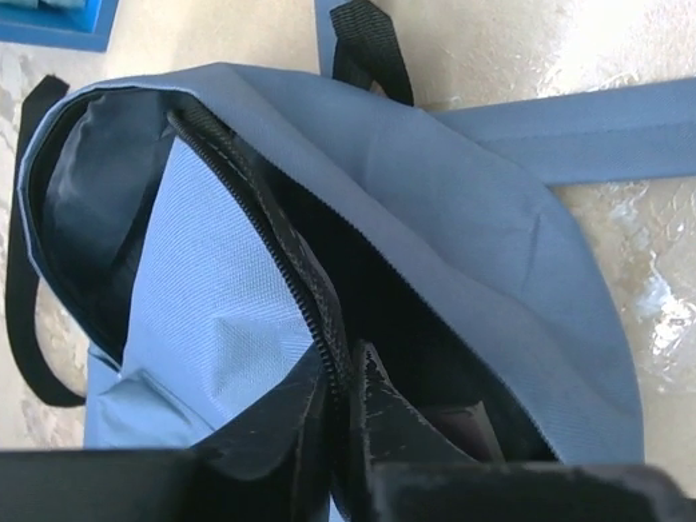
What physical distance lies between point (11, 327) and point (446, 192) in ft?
1.490

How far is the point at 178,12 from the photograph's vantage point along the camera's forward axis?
332 millimetres

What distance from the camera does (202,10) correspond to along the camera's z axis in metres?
0.323

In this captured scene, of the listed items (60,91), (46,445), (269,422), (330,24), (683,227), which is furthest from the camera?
(46,445)

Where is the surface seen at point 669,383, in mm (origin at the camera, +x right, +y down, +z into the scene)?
(157, 60, 244)

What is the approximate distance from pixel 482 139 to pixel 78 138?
180mm

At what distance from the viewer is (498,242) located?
0.210m

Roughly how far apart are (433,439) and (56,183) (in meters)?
0.244

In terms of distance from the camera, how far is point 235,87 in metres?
0.182

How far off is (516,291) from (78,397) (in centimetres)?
44.7

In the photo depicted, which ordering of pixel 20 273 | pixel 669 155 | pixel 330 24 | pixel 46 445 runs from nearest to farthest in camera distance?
1. pixel 669 155
2. pixel 330 24
3. pixel 20 273
4. pixel 46 445

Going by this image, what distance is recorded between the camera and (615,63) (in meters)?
0.223

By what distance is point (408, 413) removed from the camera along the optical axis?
8.9cm

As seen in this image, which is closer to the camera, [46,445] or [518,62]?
[518,62]

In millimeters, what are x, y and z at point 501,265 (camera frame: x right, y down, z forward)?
(62, 2, 208)

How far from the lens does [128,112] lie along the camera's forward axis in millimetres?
227

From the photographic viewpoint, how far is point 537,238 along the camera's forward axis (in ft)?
0.687

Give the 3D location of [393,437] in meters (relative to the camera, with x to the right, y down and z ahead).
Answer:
(0.007, 0.026, 0.078)

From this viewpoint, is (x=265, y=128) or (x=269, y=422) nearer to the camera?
(x=269, y=422)

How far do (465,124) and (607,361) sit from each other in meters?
0.118

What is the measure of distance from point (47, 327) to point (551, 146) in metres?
0.473

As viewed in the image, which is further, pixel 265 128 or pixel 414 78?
pixel 414 78

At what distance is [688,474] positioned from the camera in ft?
0.822
